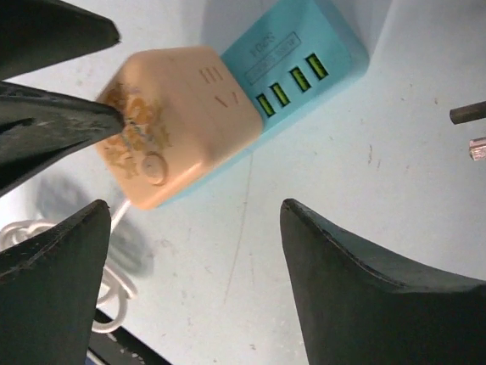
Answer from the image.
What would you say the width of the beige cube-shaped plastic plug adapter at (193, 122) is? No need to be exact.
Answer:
about 3 inches
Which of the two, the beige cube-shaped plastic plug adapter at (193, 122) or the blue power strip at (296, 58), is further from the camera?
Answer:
the blue power strip
